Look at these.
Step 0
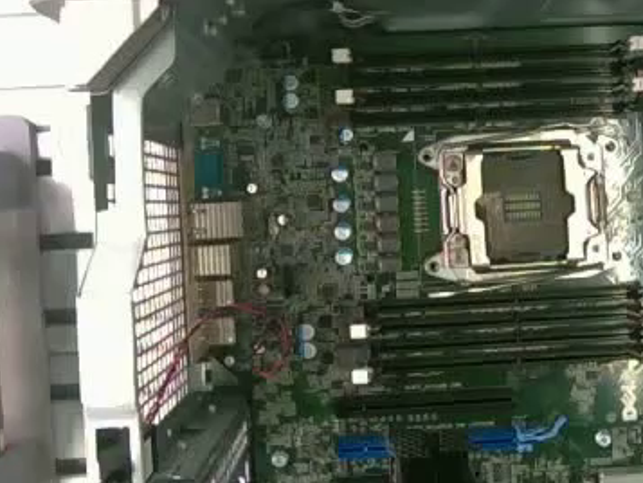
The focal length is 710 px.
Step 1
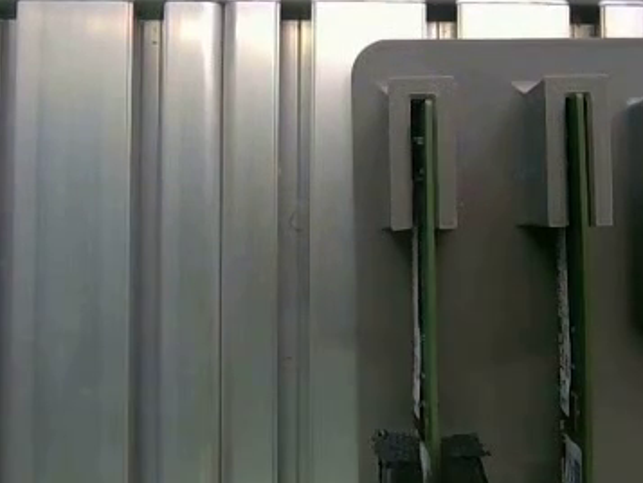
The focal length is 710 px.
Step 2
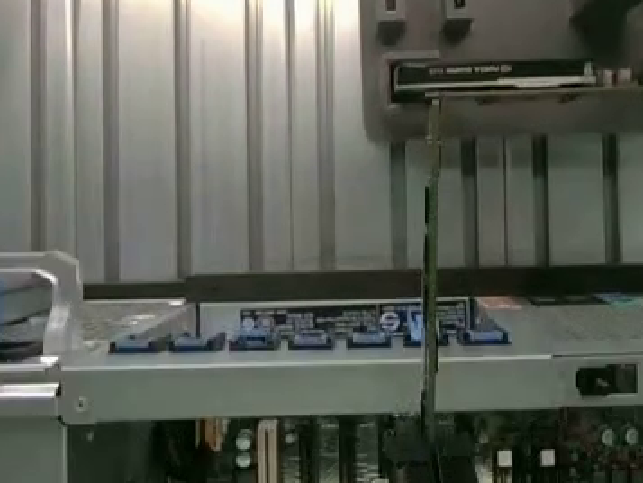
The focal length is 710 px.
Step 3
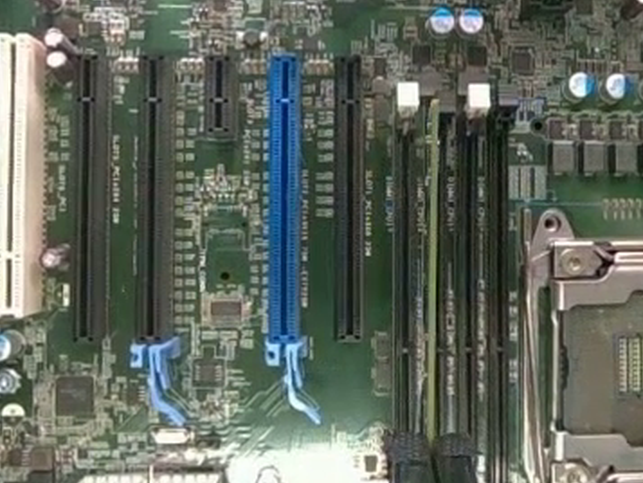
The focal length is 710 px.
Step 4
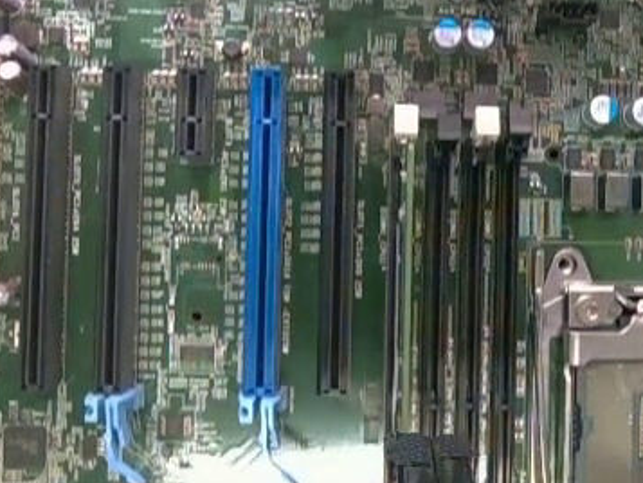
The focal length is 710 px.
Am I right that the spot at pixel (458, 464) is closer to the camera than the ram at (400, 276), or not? Yes
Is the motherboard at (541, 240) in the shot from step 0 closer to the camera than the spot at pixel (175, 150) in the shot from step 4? No
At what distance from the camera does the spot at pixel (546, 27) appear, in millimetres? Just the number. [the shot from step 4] 200
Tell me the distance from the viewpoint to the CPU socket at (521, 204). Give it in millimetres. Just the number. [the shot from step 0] 352
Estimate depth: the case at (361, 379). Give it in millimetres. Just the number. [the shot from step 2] 228
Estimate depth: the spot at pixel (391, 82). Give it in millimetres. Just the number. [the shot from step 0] 354
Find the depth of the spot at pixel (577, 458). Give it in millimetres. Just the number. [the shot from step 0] 359
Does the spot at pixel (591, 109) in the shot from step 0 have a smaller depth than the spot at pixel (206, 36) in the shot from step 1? No
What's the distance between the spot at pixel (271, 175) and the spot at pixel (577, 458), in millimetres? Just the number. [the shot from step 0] 213
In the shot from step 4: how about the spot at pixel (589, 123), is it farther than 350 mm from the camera No
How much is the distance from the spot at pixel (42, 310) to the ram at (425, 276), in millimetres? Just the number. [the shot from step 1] 107
